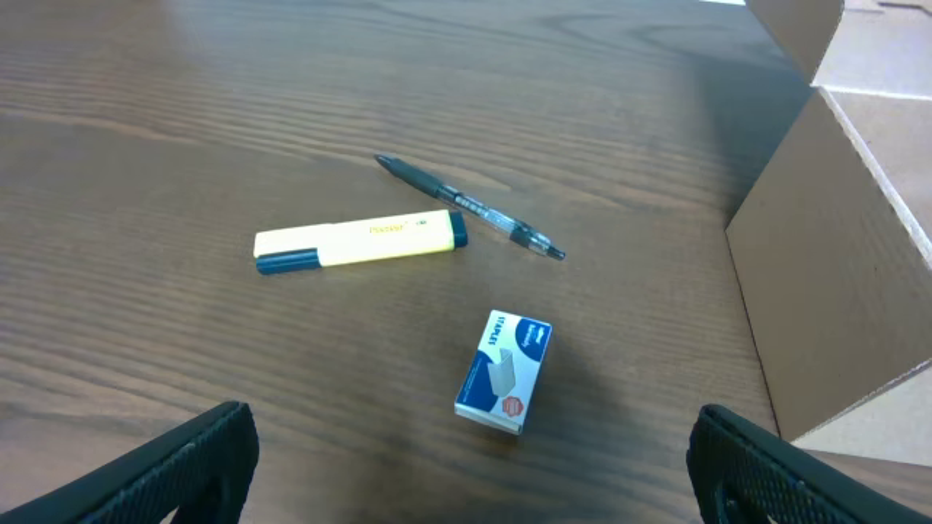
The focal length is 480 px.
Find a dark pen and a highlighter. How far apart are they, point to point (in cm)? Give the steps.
Dark pen: at (522, 233), depth ≈ 27.9 cm
Highlighter: at (418, 233), depth ≈ 26.7 cm
Offset across the image ≈ 5.9 cm
Depth offset = 27.9 − 26.7 = 1.2 cm
Total distance = √(offset across the image² + depth offset²) = √(5.9² + 1.2²) = 6.0 cm
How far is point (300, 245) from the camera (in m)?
0.257
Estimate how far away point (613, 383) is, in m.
0.228
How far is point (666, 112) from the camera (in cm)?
37.1
